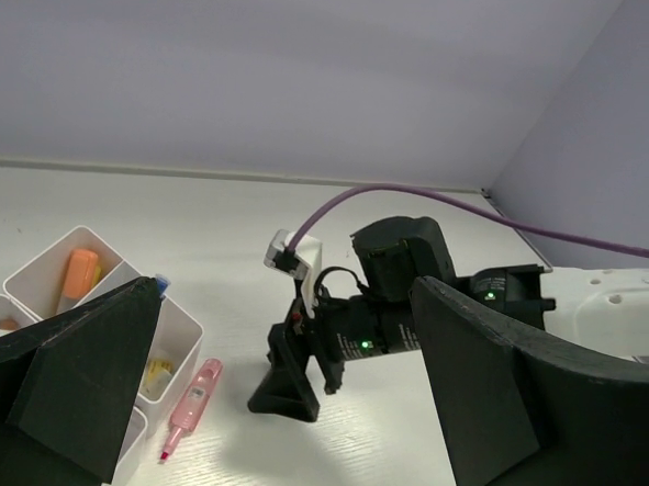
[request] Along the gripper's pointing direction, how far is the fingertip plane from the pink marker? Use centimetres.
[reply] 5.2
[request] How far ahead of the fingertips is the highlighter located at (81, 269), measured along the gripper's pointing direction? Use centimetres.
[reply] 13.5
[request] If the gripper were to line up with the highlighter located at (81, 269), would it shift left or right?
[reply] left
